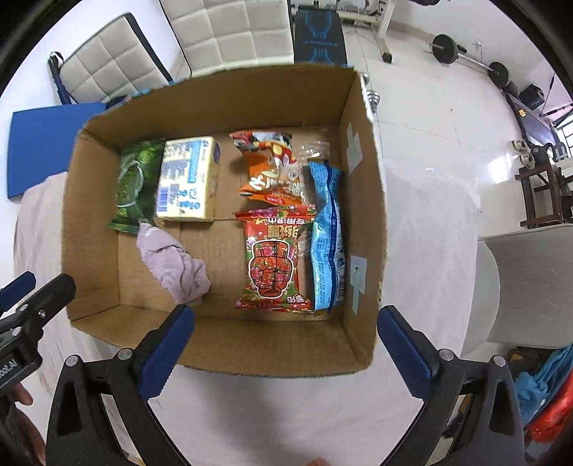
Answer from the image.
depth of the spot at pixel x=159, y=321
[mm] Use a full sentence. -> The distance between the lens and the spot at pixel x=159, y=321 is 215 millimetres.
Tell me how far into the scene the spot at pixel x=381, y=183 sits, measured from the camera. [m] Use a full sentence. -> From where the picture was taken, the spot at pixel x=381, y=183 is about 0.137 metres away.
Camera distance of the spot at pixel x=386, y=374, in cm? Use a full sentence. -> The spot at pixel x=386, y=374 appears at a camera distance of 23.0 centimetres.
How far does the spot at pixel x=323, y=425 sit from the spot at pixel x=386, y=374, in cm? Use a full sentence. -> The 3D distance between the spot at pixel x=386, y=374 and the spot at pixel x=323, y=425 comes to 11.6 centimetres.
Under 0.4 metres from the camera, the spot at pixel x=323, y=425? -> Yes
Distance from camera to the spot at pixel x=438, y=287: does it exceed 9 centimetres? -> Yes
